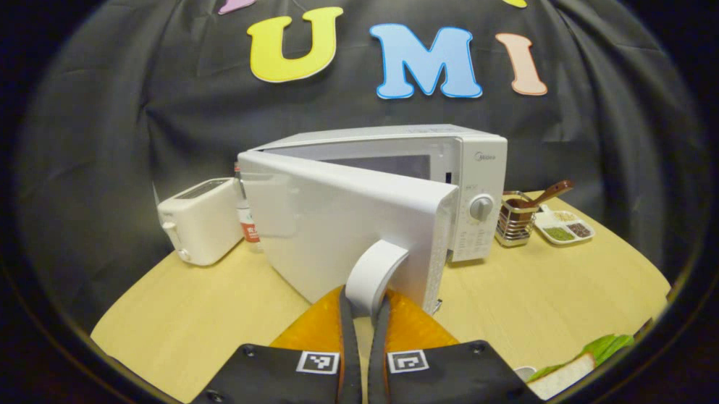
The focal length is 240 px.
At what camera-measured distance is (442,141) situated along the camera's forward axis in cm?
32.4

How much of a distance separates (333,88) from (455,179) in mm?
516

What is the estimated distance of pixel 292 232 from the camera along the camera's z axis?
0.847 ft

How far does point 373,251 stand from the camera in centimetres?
13.6

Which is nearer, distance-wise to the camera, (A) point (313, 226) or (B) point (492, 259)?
(A) point (313, 226)

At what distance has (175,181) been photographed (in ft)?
2.39

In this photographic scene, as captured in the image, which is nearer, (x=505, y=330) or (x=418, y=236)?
(x=418, y=236)

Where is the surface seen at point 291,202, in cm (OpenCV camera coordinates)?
(-6.9, 0.1, 22.7)

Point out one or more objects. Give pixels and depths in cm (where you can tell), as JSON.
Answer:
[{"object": "light wooden table", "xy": [550, 288]}, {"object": "white box-shaped microwave oven", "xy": [406, 194], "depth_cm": 12.5}]

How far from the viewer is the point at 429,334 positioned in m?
0.09

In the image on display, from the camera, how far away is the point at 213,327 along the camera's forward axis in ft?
0.95

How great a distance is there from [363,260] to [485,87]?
0.80 m

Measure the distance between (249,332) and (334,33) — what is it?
89.8 cm

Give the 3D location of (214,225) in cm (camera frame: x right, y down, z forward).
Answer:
(-34.7, 7.1, 47.8)

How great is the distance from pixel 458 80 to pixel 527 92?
0.980ft

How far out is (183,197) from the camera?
0.44 meters

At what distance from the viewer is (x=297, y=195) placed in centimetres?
21.0

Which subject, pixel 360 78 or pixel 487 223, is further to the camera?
pixel 360 78
